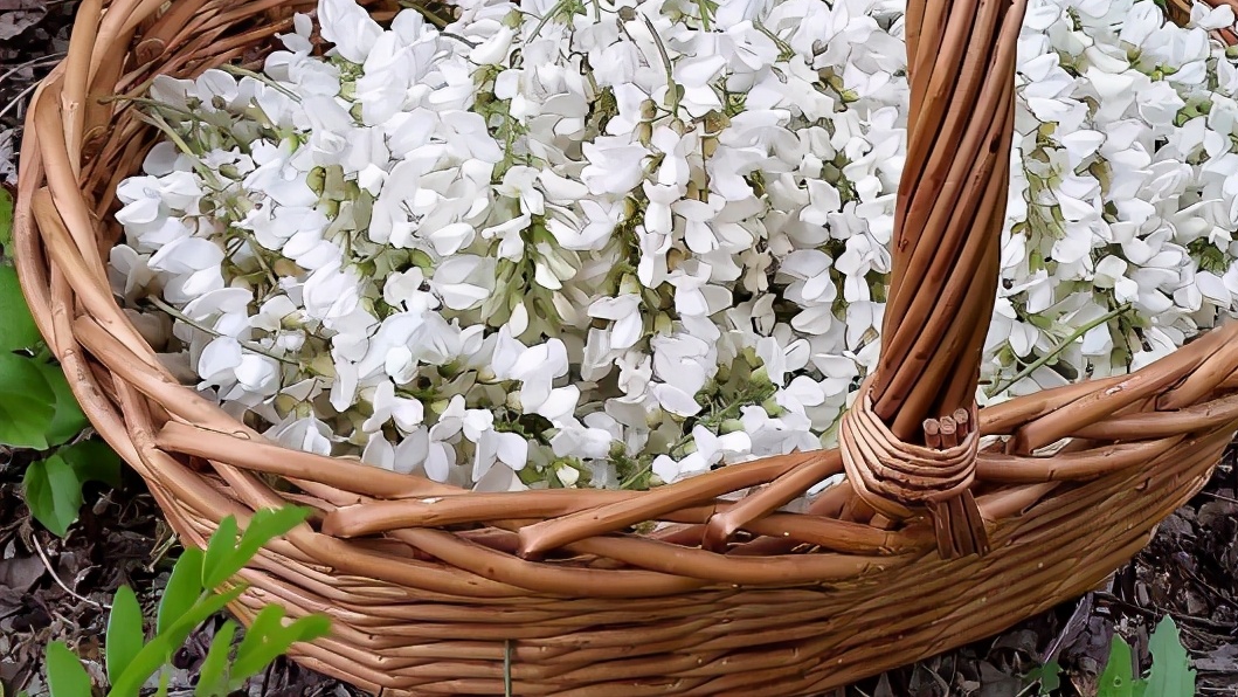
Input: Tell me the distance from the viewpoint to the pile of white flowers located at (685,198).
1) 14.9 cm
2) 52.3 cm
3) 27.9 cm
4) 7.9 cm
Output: 2) 52.3 cm
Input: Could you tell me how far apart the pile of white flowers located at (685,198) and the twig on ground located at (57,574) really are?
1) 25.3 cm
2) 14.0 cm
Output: 1) 25.3 cm
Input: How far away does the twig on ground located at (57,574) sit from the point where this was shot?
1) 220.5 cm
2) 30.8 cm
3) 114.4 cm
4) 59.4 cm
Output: 4) 59.4 cm
